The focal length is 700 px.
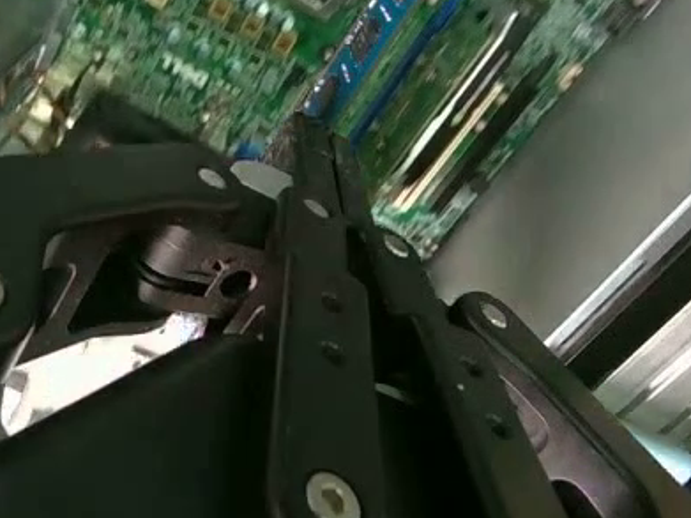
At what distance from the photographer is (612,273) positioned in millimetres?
283

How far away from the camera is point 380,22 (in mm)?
171

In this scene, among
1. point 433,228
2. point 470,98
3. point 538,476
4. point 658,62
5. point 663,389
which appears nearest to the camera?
point 538,476

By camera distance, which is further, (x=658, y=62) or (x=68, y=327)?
(x=658, y=62)

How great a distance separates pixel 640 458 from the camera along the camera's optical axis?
0.110m

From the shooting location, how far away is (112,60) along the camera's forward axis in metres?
0.352

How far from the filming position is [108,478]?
6.4cm

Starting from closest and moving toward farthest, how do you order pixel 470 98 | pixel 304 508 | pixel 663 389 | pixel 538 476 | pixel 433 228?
1. pixel 304 508
2. pixel 538 476
3. pixel 470 98
4. pixel 433 228
5. pixel 663 389

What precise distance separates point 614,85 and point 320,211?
0.904 feet

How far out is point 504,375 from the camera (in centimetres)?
12.1

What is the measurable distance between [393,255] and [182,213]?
1.65 inches

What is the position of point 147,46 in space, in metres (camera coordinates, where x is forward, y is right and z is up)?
(0.350, -0.103, 0.111)

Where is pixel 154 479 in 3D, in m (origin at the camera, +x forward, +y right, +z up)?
(0.067, -0.018, -0.021)

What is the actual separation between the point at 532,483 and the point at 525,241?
28.0 centimetres

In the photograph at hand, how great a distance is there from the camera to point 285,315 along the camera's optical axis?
9.0 cm

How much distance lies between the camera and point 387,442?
9.1 centimetres

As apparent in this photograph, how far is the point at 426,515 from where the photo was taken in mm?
83

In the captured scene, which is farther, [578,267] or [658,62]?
[658,62]

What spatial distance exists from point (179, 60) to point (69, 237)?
28.9 centimetres

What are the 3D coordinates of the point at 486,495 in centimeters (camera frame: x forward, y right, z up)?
(8.0, 1.5, -2.6)

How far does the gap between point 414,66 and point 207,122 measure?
115 mm

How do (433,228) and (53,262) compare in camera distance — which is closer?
(53,262)

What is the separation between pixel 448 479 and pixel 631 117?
0.284 meters
